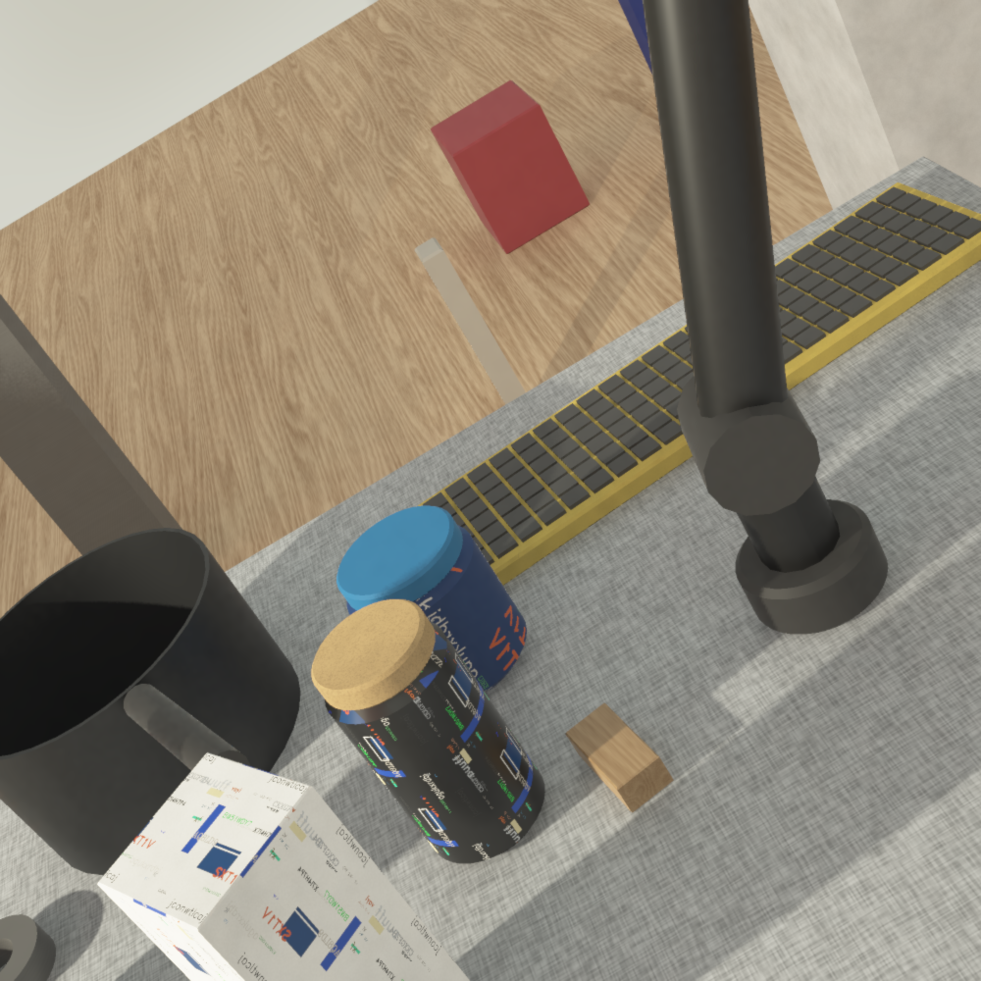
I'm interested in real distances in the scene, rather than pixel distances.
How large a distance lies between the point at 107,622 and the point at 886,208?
2.061 ft

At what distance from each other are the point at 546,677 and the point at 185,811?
0.308 m

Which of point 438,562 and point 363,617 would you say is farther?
point 438,562

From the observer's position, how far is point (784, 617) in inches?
32.06

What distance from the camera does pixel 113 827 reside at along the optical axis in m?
0.919

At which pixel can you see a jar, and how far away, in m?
(438, 585), 0.873 m

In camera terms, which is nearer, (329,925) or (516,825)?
(329,925)

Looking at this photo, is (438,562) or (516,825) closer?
(516,825)

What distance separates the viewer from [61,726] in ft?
3.481

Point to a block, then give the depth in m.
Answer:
(619,757), 0.787 m

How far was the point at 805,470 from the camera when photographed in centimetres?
76.4

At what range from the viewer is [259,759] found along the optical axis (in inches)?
37.36

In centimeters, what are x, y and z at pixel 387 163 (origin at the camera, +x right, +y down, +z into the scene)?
(-26.1, -83.2, 386.3)

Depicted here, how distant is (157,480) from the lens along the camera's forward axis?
10.048 ft

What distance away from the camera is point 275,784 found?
2.040 feet

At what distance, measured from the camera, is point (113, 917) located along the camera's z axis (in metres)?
0.918

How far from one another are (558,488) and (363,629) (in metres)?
0.278

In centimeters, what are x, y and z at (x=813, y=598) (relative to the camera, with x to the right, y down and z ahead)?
(17.0, 5.7, 79.9)

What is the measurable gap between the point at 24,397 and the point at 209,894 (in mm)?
1990
